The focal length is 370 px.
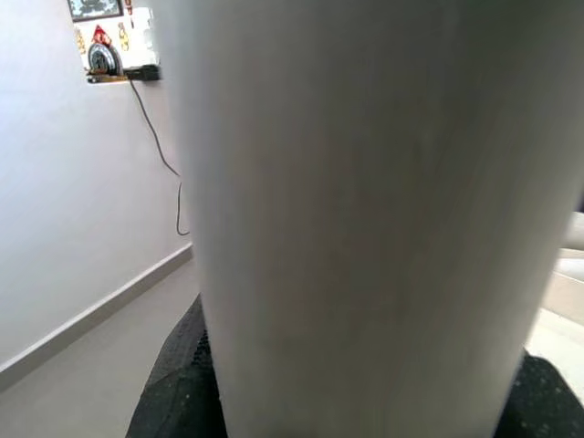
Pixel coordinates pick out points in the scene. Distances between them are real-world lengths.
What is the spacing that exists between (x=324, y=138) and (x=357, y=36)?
1.1 centimetres

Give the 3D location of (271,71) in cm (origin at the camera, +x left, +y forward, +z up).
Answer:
(0.3, 4.2, 1.7)

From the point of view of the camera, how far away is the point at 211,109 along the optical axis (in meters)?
0.047

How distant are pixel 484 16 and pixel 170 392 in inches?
2.62

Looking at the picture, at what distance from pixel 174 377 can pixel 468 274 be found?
1.93 inches

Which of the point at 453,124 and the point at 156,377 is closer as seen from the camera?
the point at 453,124

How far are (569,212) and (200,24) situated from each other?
0.055 metres

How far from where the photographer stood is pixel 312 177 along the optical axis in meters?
0.045

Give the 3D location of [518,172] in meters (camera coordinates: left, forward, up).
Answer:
(-0.027, 0.045, 0.005)

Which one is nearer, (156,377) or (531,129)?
(531,129)

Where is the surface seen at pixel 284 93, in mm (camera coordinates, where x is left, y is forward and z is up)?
(1, 42, 14)

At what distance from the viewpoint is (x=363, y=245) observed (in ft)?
0.154

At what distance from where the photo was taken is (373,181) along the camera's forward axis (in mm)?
44

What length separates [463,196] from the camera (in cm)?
4.5

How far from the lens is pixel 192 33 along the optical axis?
4.4cm

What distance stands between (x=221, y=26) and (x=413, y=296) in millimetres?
41

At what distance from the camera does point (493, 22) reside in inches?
1.50

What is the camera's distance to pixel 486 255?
0.159 feet

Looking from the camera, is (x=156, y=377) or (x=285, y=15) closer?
(x=285, y=15)

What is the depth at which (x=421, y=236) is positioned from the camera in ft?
0.151
